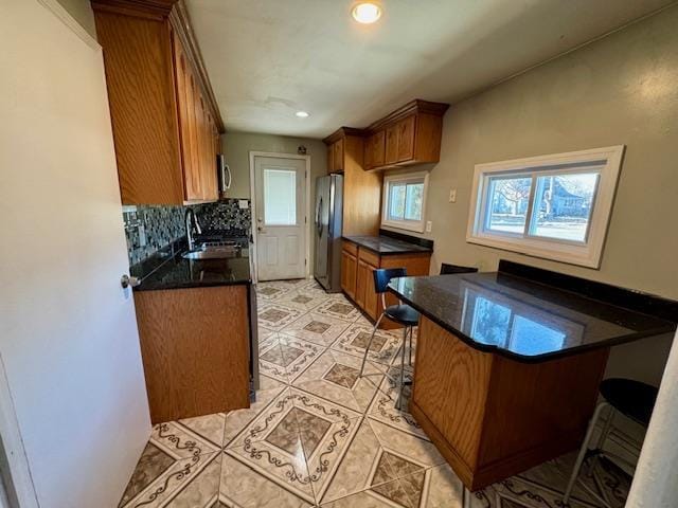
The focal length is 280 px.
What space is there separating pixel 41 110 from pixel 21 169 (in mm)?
231

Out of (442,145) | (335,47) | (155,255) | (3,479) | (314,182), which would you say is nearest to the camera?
(3,479)

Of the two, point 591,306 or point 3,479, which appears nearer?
point 3,479

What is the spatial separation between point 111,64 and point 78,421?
1510 millimetres

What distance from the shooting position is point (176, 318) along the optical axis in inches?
62.8

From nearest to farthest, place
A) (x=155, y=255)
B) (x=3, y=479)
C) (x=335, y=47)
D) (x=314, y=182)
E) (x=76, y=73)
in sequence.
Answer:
(x=3, y=479) < (x=76, y=73) < (x=335, y=47) < (x=155, y=255) < (x=314, y=182)

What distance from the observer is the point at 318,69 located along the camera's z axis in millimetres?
2033

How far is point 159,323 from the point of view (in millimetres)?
1579

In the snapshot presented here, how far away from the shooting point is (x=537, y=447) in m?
1.47

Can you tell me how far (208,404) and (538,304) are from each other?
2042mm

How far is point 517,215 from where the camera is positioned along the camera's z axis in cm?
216

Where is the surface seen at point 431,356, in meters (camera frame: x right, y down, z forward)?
(0.53, 0.58, 1.61)

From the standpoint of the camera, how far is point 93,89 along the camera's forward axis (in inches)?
46.1

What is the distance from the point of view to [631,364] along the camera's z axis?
1.47 meters

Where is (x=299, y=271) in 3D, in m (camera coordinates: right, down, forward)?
(-0.67, 0.30, 4.75)

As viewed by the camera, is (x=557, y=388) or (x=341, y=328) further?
(x=341, y=328)

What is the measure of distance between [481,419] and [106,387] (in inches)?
64.1

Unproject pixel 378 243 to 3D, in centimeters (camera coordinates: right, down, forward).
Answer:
(47, -12, 330)

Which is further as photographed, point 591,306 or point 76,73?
point 591,306

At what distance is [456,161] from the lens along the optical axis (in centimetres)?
262

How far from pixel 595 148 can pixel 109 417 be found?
2775 mm

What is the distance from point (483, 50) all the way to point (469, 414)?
2043 millimetres

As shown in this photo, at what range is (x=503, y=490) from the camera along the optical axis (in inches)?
53.9
